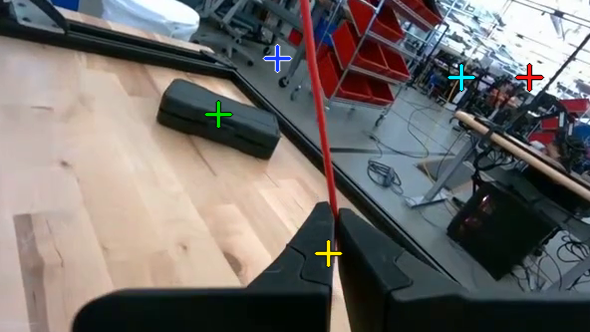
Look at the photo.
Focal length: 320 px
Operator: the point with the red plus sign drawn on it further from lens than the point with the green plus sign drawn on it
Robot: yes
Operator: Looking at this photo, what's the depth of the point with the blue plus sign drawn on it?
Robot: 4.3 metres
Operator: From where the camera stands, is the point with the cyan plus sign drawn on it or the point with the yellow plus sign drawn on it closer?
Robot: the point with the yellow plus sign drawn on it
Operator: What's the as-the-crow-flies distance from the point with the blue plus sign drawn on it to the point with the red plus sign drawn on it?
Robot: 3.3 metres
